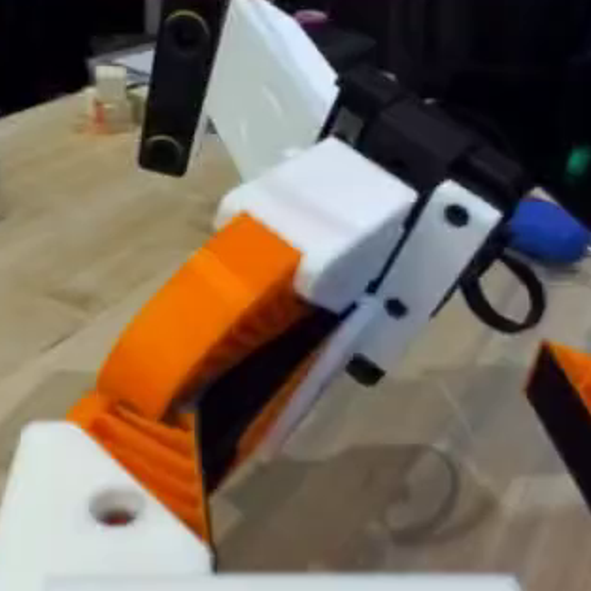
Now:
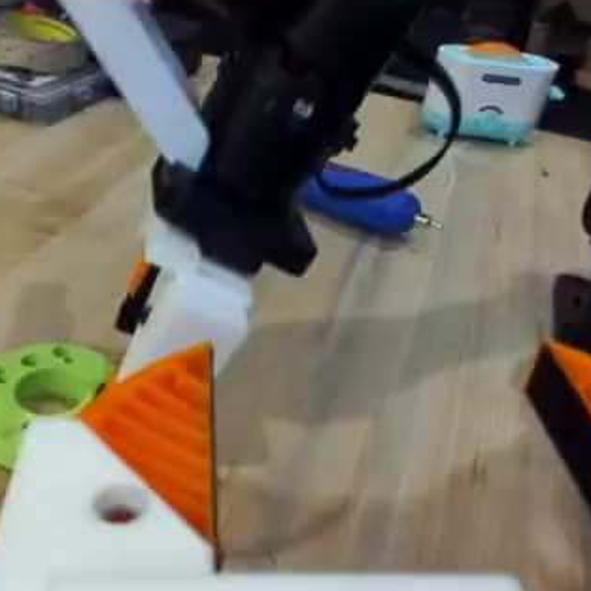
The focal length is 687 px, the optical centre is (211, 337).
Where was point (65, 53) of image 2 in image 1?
hidden
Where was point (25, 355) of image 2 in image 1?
hidden
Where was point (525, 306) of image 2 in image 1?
out of view
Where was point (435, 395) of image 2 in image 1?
out of view
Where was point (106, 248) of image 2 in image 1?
hidden
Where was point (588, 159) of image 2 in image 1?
out of view
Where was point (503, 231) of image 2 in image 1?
out of view
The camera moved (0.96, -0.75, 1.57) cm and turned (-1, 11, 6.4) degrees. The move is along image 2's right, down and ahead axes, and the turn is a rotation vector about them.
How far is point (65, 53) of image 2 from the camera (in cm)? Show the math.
Match in image 1: hidden, so can't triangulate
Depth by eye ≈ 72.4 cm
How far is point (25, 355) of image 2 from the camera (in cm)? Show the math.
Match in image 1: hidden, so can't triangulate
Depth by eye ≈ 39.3 cm
